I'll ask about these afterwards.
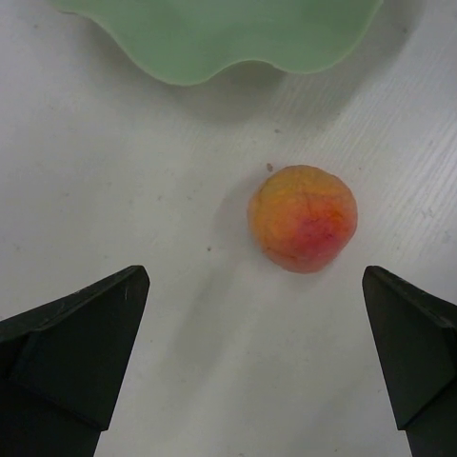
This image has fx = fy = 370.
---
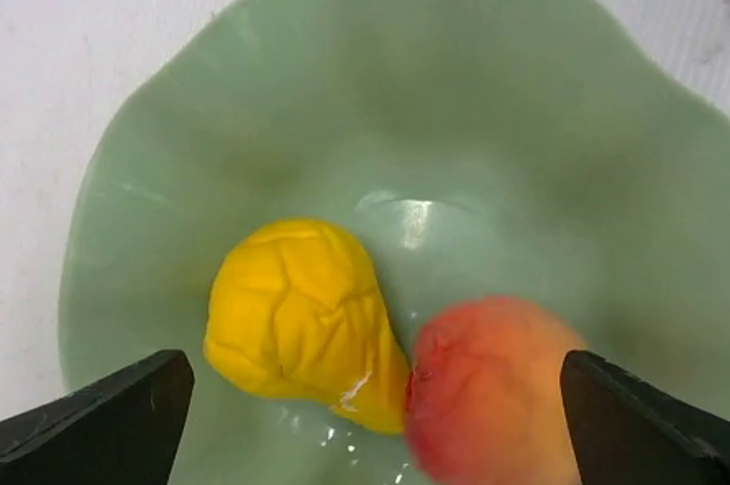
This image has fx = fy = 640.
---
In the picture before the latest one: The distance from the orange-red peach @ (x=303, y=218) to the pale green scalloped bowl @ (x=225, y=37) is 11 cm.
